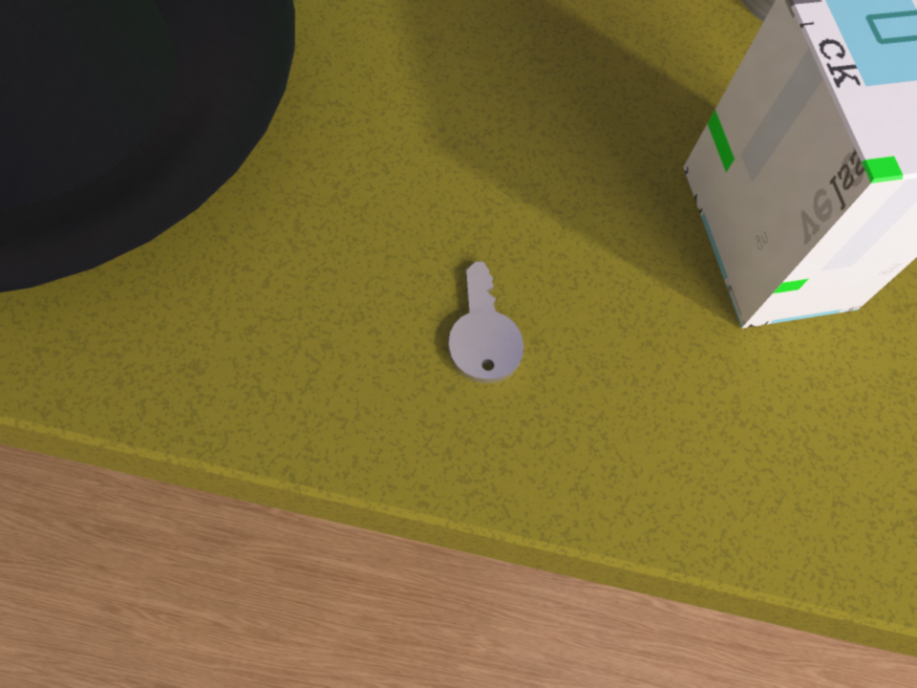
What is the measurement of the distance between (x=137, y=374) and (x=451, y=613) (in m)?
0.97

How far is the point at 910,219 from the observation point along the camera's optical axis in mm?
255

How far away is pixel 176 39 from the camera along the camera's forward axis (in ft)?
1.07

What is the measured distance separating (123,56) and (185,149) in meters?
0.05

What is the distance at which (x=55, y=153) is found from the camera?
0.30 m

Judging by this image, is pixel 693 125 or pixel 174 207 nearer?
pixel 174 207

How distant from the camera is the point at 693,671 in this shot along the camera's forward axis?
118.6 cm

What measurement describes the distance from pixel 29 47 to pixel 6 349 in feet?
0.37

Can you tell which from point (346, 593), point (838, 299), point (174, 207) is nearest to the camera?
point (174, 207)

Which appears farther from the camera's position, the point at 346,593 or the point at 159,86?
the point at 346,593

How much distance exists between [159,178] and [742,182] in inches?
7.24

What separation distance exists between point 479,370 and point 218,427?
8.0 cm

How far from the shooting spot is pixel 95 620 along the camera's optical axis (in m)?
1.14

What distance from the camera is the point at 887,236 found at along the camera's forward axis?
263 millimetres

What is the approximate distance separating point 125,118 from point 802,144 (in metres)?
0.21

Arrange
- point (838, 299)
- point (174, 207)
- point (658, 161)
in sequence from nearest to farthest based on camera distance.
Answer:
point (174, 207)
point (838, 299)
point (658, 161)

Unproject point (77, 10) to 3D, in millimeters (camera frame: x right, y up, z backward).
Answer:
(-135, 118, -329)

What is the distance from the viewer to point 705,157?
31.4cm

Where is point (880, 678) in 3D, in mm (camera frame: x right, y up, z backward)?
(548, -435, -1206)

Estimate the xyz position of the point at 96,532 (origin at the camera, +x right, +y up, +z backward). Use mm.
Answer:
(-460, -240, -1180)

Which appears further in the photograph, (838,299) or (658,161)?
(658,161)

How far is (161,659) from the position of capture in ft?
3.70

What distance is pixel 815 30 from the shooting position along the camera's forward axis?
248 millimetres
